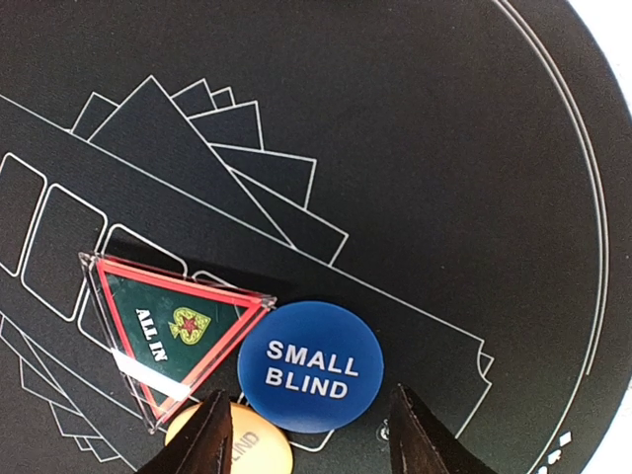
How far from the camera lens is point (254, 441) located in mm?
106

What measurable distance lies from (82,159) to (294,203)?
83 millimetres

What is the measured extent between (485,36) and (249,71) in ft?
0.32

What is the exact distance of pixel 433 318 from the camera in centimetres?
11.1

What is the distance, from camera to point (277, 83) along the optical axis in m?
0.11

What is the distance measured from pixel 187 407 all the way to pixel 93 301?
2.04 inches

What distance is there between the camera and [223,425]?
83 millimetres

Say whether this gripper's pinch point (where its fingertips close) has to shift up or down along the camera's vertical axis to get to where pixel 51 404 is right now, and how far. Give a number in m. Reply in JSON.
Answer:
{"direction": "down", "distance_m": 0.023}

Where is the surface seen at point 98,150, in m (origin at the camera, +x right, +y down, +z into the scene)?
(-0.077, -0.031, 0.107)

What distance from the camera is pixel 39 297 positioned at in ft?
0.35

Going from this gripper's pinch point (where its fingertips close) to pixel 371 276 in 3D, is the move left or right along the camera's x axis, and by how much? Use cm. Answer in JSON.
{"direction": "right", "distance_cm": 2.0}

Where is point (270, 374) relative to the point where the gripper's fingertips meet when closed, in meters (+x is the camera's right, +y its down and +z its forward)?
(-0.013, -0.006, 0.011)

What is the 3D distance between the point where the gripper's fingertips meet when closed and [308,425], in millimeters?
17

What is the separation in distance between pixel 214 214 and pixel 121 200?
0.116ft

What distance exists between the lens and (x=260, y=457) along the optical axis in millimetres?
106

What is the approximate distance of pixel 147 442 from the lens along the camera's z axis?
109 millimetres

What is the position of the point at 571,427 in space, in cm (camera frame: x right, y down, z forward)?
(12.9, 9.4, 11.3)

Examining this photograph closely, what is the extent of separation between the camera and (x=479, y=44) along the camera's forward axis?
4.33 inches

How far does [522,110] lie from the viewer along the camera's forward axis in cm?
11.1

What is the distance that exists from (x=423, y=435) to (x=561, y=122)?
0.13 m

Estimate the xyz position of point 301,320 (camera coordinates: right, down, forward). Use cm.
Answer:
(-0.2, 2.7, 10.5)

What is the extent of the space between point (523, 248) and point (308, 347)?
0.09 m
